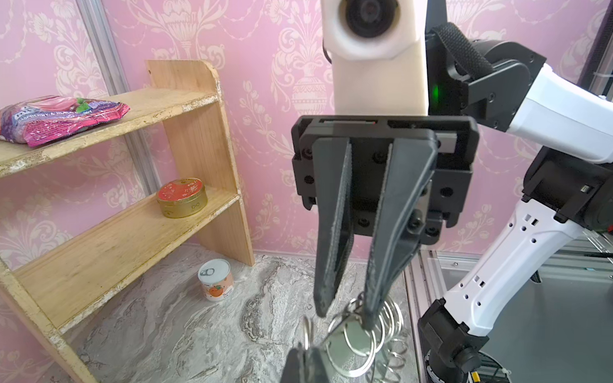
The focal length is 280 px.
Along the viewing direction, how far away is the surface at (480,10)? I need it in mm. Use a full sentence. The estimated depth of the surface at (480,10) from the camera is 513 mm.
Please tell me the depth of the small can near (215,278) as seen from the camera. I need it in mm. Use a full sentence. The distance between the lens and the small can near (215,278) is 648 mm.
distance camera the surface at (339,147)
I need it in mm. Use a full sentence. The scene depth at the surface at (339,147) is 142 mm.
